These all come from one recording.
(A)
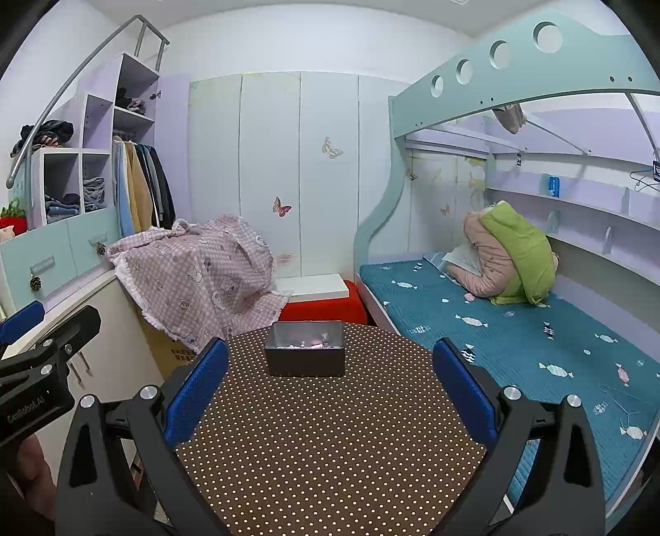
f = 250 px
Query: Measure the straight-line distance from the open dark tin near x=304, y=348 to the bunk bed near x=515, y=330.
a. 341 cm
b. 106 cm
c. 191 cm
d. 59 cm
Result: b.
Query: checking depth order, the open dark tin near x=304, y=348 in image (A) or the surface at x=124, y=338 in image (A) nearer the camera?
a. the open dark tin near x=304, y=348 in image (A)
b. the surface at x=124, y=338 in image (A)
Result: a.
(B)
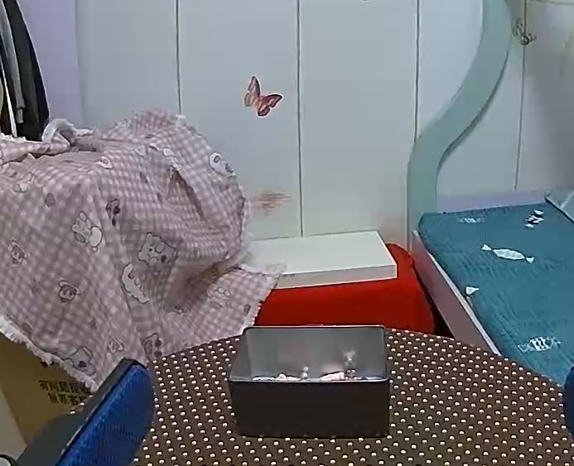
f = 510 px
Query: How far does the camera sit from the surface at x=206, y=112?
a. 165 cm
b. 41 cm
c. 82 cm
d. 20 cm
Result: a.
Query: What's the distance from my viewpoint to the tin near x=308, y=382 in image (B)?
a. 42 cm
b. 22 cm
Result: a.
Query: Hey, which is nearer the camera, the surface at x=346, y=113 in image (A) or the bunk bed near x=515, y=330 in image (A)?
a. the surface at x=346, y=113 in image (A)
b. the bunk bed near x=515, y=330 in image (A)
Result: b.
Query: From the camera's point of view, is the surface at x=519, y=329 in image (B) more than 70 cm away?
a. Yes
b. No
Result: a.
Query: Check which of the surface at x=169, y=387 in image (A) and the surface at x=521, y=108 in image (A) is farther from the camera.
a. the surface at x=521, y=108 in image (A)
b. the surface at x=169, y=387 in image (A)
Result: a.
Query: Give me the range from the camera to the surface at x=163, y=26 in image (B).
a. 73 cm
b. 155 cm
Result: b.
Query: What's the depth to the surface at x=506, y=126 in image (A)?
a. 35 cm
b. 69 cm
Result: b.
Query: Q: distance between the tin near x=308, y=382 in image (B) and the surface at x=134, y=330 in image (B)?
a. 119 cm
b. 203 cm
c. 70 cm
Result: c.
